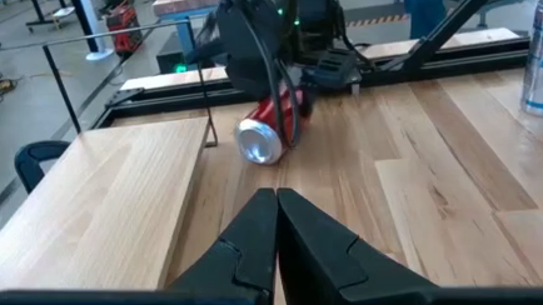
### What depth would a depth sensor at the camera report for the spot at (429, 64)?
Depth: 66.1 cm.

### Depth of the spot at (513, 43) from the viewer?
68.2 cm, roughly.

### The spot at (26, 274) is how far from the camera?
Close to 34.8 cm.

